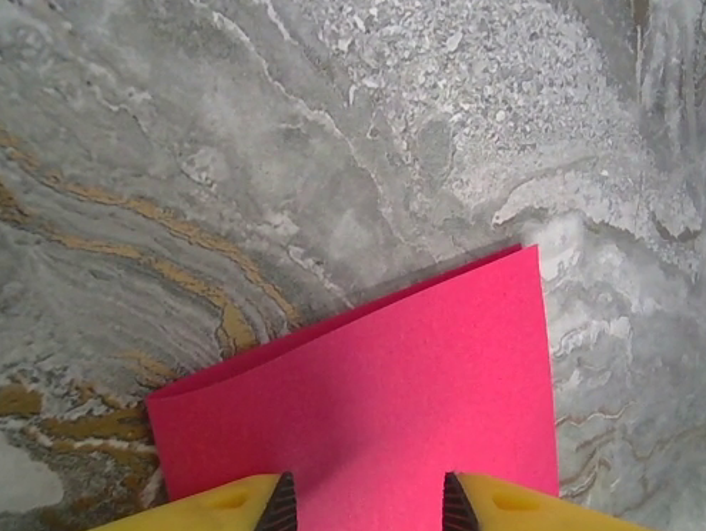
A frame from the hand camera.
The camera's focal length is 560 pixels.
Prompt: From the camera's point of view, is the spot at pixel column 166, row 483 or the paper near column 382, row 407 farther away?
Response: the paper near column 382, row 407

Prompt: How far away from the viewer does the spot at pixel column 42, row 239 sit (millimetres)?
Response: 73 mm

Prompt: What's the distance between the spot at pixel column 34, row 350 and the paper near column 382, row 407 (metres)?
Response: 0.061 m

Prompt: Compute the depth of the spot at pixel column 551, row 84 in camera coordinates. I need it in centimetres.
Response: 14.2 cm

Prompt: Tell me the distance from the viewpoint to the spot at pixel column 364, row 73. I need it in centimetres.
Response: 10.5 cm

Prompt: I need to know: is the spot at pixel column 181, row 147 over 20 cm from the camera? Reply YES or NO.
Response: NO

